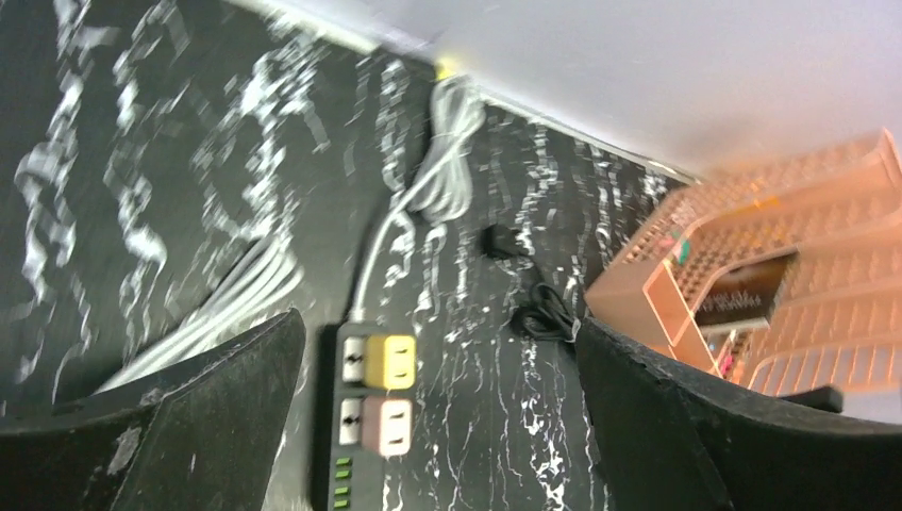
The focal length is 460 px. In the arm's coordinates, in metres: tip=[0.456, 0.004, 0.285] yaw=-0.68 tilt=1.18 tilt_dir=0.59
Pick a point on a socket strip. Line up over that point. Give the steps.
Socket strip: pixel (349, 465)
Where the gripper would land: (241, 336)
Offset right in the image ≈ 0.083 m
Offset up in the image ≈ -0.101 m
Image right, in the arm's axes = (cos(yaw), sin(yaw)) = (cos(-0.68), sin(-0.68)) = (0.778, -0.629)
Image up, in the arm's axes = (-sin(yaw), cos(yaw)) = (0.629, 0.778)
Move = offset right · image right + offset up · image up = 0.083 · (0.778, -0.629) + (-0.101) · (0.629, 0.778) = (0.001, -0.131) m
Goal = tip + move = (0.456, 0.004) + (0.001, -0.131) = (0.457, -0.127) m
Distance to move = √(0.001² + (-0.131)²) = 0.131 m
Lined up before moving (within 0.02 m)? 0.131 ≥ 0.02, so no
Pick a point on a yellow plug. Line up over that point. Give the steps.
Yellow plug: pixel (389, 351)
Where the gripper would land: (241, 336)
Offset right in the image ≈ 0.091 m
Offset up in the image ≈ -0.011 m
Image right, in the arm's axes = (cos(yaw), sin(yaw)) = (cos(-0.68), sin(-0.68)) = (0.778, -0.629)
Image up, in the arm's axes = (-sin(yaw), cos(yaw)) = (0.629, 0.778)
Move = offset right · image right + offset up · image up = 0.091 · (0.778, -0.629) + (-0.011) · (0.629, 0.778) = (0.064, -0.066) m
Goal = tip + move = (0.456, 0.004) + (0.064, -0.066) = (0.520, -0.062) m
Distance to move = √(0.064² + (-0.066)²) = 0.092 m
Lined up before moving (within 0.02 m)? 0.092 ≥ 0.02, so no
